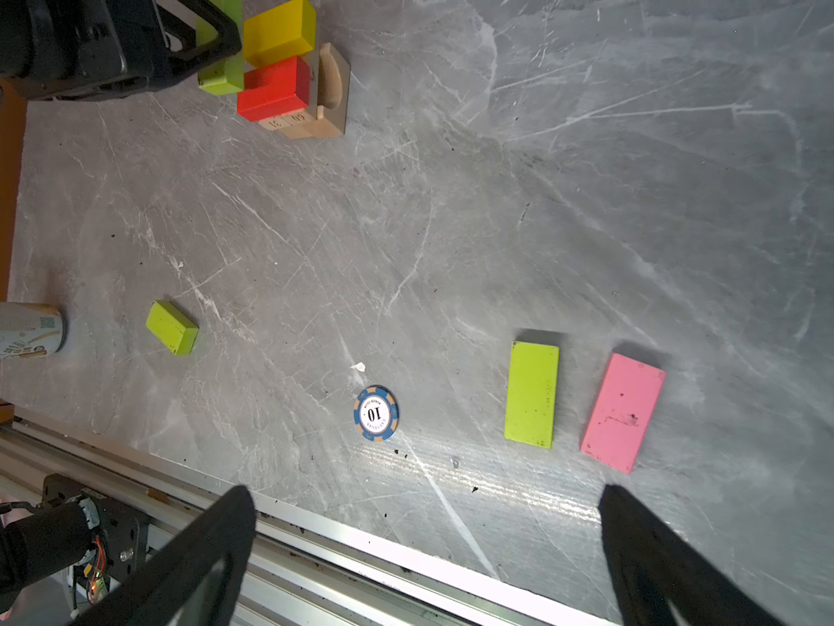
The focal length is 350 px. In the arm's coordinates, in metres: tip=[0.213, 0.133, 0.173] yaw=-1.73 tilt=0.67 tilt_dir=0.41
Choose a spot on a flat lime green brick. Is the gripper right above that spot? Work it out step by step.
Flat lime green brick: at (531, 400)
Going straight down, the gripper lands at: (511, 403)
Error right in the picture ≈ 0.013 m
Error up in the picture ≈ 0.003 m
Picture right, in the arm's axes = (cos(yaw), sin(yaw)) = (cos(-1.73), sin(-1.73)) = (-0.159, -0.987)
Picture up, in the arm's axes = (-sin(yaw), cos(yaw)) = (0.987, -0.159)
Move = error right × picture right + error up × picture up = 0.013 × (-0.159, -0.987) + 0.003 × (0.987, -0.159) = (0.001, -0.013) m
Goal = tip + move = (0.213, 0.133) + (0.001, -0.013) = (0.214, 0.120) m
Length of the move = √(0.001² + (-0.013)²) = 0.013 m
Lined up (within 0.02 m)? 0.013 < 0.02, so yes
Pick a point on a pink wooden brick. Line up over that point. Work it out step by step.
Pink wooden brick: at (622, 411)
Going straight down, the gripper lands at: (511, 403)
Error right in the picture ≈ 0.064 m
Error up in the picture ≈ 0.000 m
Picture right, in the arm's axes = (cos(yaw), sin(yaw)) = (cos(-1.73), sin(-1.73)) = (-0.159, -0.987)
Picture up, in the arm's axes = (-sin(yaw), cos(yaw)) = (0.987, -0.159)
Move = error right × picture right + error up × picture up = 0.064 × (-0.159, -0.987) + 0.000 × (0.987, -0.159) = (-0.010, -0.063) m
Goal = tip + move = (0.213, 0.133) + (-0.010, -0.063) = (0.203, 0.070) m
Length of the move = √((-0.010)² + (-0.063)²) = 0.064 m
Lined up before moving (within 0.02 m)? 0.064 ≥ 0.02, so no
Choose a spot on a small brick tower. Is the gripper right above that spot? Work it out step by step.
Small brick tower: at (288, 86)
Going straight down, the gripper lands at: (511, 403)
Error right in the picture ≈ -0.148 m
Error up in the picture ≈ 0.213 m
Picture right, in the arm's axes = (cos(yaw), sin(yaw)) = (cos(-1.73), sin(-1.73)) = (-0.159, -0.987)
Picture up, in the arm's axes = (-sin(yaw), cos(yaw)) = (0.987, -0.159)
Move = error right × picture right + error up × picture up = -0.148 × (-0.159, -0.987) + 0.213 × (0.987, -0.159) = (0.234, 0.112) m
Goal = tip + move = (0.213, 0.133) + (0.234, 0.112) = (0.447, 0.245) m
Length of the move = √(0.234² + 0.112²) = 0.259 m
Lined up (within 0.02 m)? 0.259 ≥ 0.02, so no
